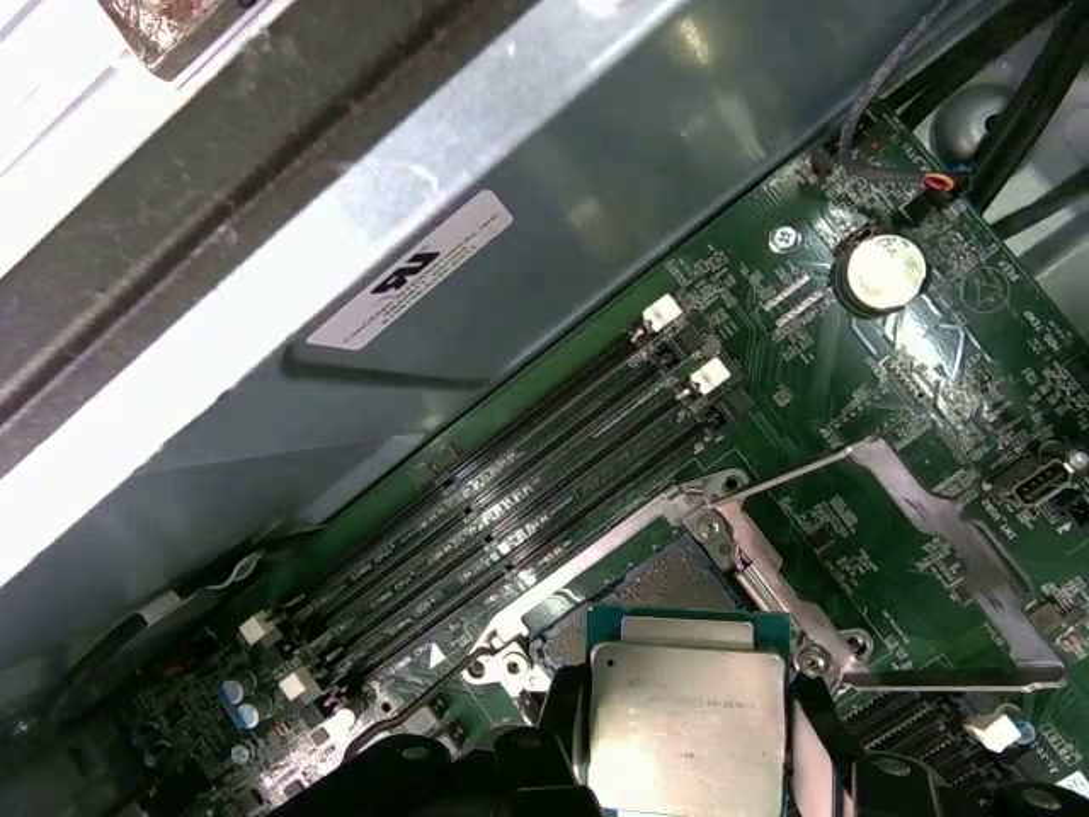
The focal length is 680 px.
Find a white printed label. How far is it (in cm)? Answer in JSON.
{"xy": [482, 217], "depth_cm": 8.6}
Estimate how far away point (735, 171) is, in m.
0.166
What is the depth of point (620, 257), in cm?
16.9
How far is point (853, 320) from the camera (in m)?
0.184
